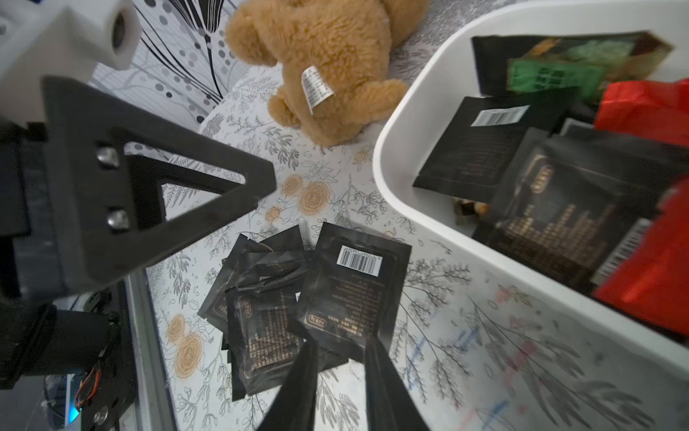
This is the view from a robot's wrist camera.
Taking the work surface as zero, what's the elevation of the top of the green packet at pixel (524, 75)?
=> 5.5 cm
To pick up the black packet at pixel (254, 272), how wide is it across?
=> 3.0 cm
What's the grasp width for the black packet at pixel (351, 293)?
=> 7.8 cm
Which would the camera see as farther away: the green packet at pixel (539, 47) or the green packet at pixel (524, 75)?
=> The green packet at pixel (524, 75)
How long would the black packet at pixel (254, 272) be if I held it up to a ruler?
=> 7.0 cm
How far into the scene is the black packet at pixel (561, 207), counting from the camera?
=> 12.8 cm
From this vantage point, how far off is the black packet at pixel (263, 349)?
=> 18.9 cm
